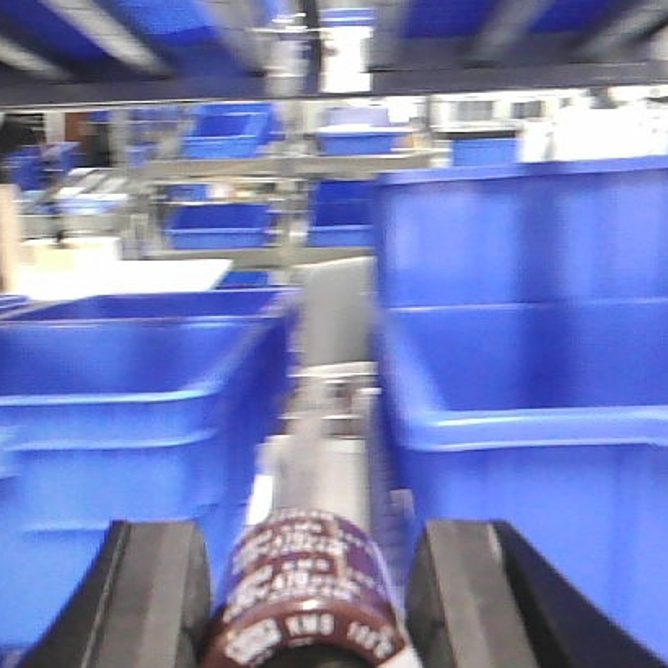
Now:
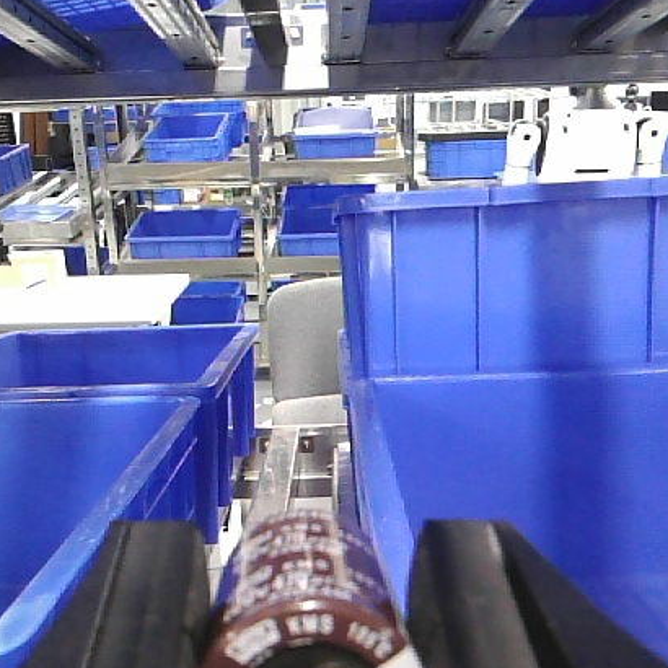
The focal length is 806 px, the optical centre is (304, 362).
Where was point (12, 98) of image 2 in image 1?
[101, 100]
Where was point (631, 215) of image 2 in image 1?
[596, 187]
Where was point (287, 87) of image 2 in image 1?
[325, 90]
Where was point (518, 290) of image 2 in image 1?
[508, 244]
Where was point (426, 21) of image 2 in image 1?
[441, 36]
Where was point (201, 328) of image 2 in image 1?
[251, 291]
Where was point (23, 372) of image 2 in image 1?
hidden
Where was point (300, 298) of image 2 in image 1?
[330, 276]
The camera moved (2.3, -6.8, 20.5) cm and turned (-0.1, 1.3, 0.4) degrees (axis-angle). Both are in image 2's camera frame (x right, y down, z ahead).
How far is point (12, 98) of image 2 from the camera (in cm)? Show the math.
In image 1: (101, 100)
Lens distortion: small
Corrected for the turn = (101, 100) rotated by (0.1, -1.3, -0.4) degrees = (79, 98)
Parallax in x = 79 - 12 = 67 px
Pixels from centre = 79 - 304 = -225 px
Depth = (focal length * move right - pixels from centre * move ahead) / parallax = (806 * 2.3 - (-225) * 20.5) / 67 = (1853.8 - (-4612.5)) / 67 = 6466.3 / 67 = 96.5 cm
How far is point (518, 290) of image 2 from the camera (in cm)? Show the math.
In image 1: (508, 244)
Lens distortion: small
Corrected for the turn = (508, 244) rotated by (0.1, -1.3, -0.4) degrees = (488, 242)
Parallax in y = 242 - 290 = -48 px
Pixels from centre = 242 - 362 = -120 px
Depth = (focal length * move down - pixels from centre * move ahead) / parallax = (806 * (-6.8) - (-120) * 20.5) / (-48) = (-5480.8 - (-2460)) / (-48) = -3020.8 / (-48) = 62.9 cm
